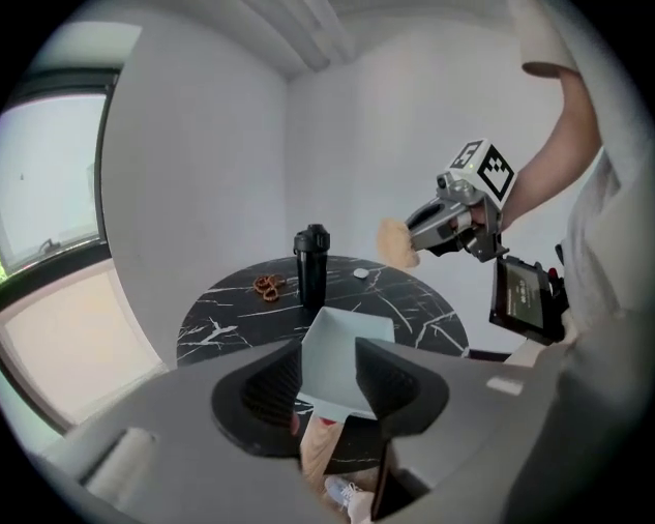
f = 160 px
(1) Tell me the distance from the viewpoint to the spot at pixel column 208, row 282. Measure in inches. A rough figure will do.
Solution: about 27 in
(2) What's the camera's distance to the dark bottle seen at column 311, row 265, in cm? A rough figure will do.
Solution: about 36 cm
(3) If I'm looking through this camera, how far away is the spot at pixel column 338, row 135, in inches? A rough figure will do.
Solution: about 32 in
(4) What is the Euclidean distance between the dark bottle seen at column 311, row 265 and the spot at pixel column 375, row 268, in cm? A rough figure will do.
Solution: about 40 cm
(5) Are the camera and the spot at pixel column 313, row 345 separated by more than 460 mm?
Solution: no
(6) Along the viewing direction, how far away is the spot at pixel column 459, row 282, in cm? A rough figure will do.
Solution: about 78 cm
